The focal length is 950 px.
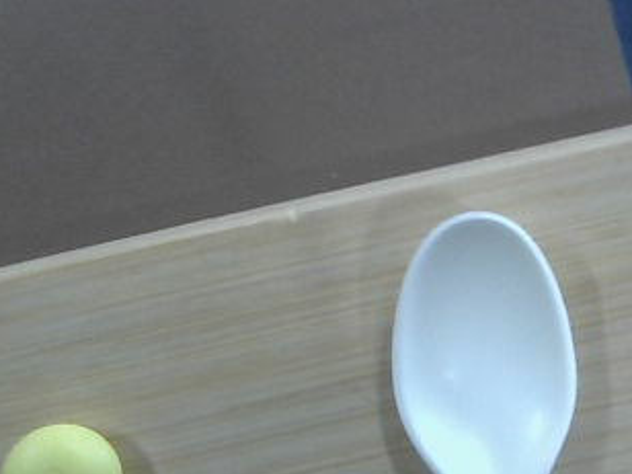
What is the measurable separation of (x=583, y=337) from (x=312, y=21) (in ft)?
0.272

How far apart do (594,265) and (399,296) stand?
0.123 feet

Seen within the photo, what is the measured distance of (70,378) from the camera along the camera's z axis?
0.189 metres

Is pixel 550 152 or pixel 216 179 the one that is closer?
pixel 550 152

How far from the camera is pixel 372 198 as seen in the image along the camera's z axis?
180 mm

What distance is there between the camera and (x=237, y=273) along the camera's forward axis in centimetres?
18.4

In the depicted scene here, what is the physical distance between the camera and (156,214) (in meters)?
0.201

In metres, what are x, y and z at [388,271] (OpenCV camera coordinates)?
(0.014, 0.007, 0.181)

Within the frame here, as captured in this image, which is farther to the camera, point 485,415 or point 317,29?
point 317,29

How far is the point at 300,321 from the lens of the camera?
0.184 meters

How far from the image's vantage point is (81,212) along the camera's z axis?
0.202 m

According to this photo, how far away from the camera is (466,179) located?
0.585 feet

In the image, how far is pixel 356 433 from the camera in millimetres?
185

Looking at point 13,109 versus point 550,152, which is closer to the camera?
point 550,152

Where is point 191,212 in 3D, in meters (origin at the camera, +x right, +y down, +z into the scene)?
(-0.025, -0.005, 0.200)

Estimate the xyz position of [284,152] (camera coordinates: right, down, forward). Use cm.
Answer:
(-0.6, -1.7, 19.7)

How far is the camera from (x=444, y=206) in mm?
179

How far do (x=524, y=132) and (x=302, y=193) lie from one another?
0.047m

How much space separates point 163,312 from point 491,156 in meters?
0.070

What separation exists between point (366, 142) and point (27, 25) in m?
0.073

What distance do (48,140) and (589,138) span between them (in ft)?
0.359
